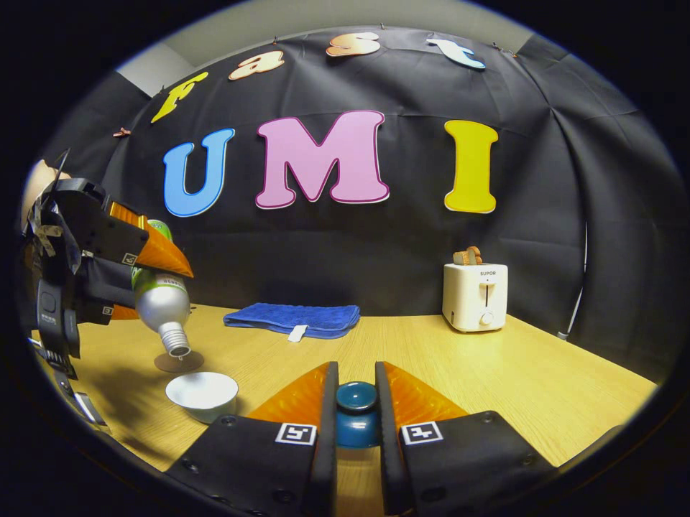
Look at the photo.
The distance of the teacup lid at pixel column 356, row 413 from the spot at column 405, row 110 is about 73 cm.
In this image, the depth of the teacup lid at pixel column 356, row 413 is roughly 9 cm.
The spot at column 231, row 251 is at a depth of 68 cm.
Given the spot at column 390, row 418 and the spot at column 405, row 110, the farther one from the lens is the spot at column 405, row 110.
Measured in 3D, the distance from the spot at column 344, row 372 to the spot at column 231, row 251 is 56 cm.
